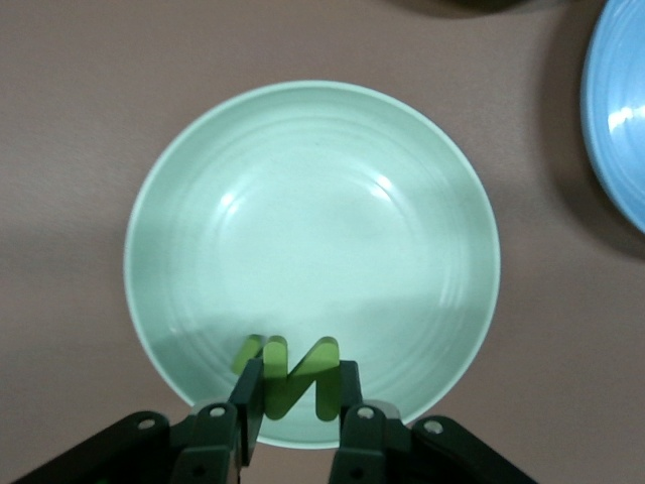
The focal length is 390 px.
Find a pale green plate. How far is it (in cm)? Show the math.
Location: (312, 212)
Endpoints: (128, 231), (499, 262)
Apparent size = √((499 − 128)² + (262 − 231)²) = 372 px
True size ≈ 19.3 cm
Distance from the camera = focal length × true size / apparent size = 390 × 19.3 / 372 = 20.2 cm
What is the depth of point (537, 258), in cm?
23.8
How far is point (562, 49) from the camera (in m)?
0.22
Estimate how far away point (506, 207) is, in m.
0.23
